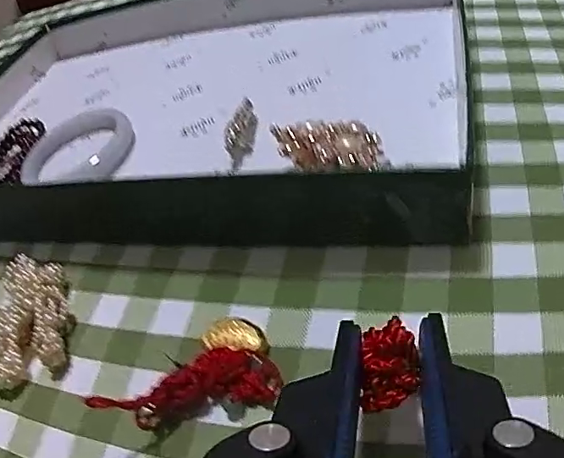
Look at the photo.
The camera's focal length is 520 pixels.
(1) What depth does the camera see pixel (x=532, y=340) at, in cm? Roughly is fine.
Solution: approx. 14 centimetres
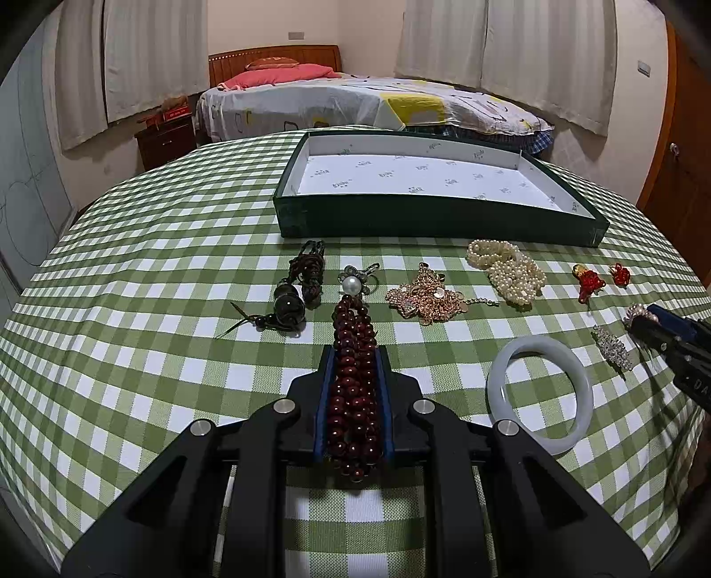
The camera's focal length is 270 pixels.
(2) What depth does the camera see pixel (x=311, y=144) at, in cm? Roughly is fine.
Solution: approx. 34 centimetres
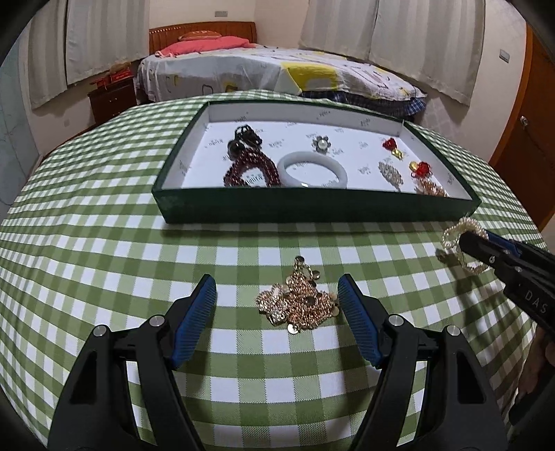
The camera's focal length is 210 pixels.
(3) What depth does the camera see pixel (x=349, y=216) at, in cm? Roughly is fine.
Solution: approx. 17 centimetres
